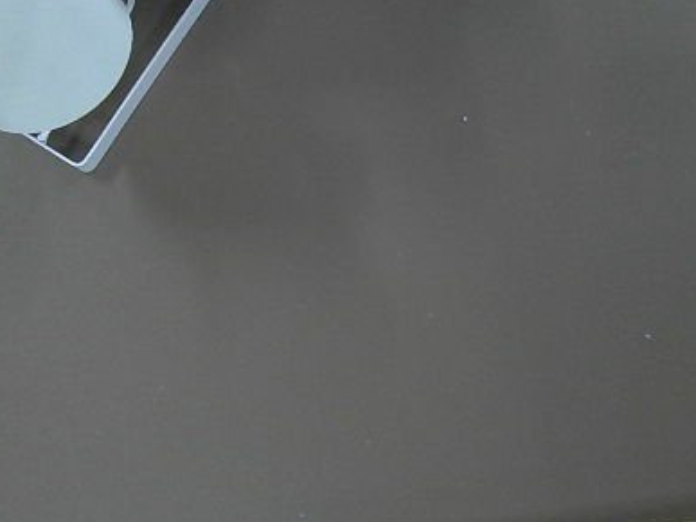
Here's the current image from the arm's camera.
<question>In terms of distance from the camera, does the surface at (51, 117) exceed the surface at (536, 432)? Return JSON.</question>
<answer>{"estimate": false}</answer>
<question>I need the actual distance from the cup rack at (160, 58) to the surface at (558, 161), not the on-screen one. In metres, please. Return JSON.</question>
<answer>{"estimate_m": 0.202}</answer>
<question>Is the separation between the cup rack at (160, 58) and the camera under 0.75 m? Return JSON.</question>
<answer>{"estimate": true}</answer>
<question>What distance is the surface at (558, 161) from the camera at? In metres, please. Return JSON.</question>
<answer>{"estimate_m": 0.408}</answer>
